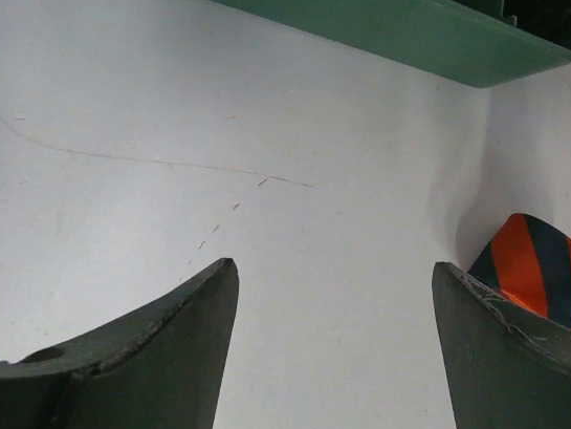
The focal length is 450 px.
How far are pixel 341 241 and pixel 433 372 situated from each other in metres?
0.105

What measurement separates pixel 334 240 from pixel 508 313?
6.55 inches

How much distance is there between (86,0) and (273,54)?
9.3 cm

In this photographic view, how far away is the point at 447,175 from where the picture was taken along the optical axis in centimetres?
27.8

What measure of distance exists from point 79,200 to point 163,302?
0.451ft

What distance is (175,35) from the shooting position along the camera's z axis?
237 millimetres

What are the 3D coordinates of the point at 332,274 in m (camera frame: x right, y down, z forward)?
(0.028, 0.034, 0.257)

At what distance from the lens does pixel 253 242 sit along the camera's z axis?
246 mm

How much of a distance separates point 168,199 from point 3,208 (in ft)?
0.229

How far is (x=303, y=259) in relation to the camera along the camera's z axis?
0.253 metres

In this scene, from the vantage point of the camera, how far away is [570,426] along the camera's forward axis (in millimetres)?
58

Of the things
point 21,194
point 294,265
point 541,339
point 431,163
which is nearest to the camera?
point 541,339

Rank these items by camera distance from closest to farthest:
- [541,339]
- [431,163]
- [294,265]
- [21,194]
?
[541,339] → [21,194] → [294,265] → [431,163]

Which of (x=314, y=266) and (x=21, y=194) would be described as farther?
(x=314, y=266)

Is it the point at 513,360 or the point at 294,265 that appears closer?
the point at 513,360

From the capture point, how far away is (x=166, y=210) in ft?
0.770

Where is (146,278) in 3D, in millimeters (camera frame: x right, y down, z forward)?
(-68, 32, 232)

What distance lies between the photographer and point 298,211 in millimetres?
252

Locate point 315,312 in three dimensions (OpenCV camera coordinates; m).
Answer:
(0.018, 0.055, 0.254)

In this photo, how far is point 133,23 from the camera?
23.2cm

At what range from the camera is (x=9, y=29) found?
219mm

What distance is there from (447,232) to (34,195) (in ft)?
0.743

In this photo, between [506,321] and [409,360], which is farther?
[409,360]
